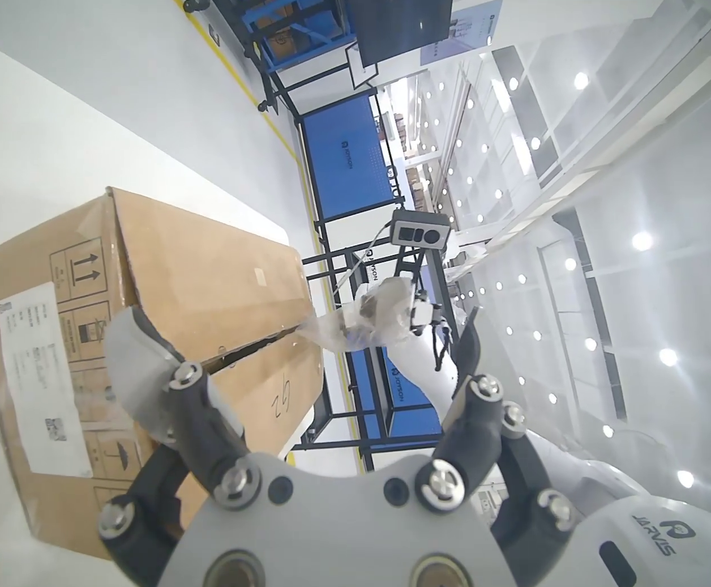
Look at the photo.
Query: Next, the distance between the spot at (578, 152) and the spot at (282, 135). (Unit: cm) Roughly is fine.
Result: 395
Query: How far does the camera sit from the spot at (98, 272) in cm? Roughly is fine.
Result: 14
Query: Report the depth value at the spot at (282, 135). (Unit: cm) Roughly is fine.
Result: 291
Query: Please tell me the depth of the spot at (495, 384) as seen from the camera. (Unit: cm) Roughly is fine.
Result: 8
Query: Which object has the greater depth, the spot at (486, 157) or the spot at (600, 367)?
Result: spot at (486, 157)
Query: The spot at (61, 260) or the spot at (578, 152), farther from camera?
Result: spot at (578, 152)
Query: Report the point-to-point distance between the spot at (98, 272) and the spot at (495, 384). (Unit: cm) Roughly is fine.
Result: 20
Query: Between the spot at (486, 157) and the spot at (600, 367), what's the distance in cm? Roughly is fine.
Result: 403
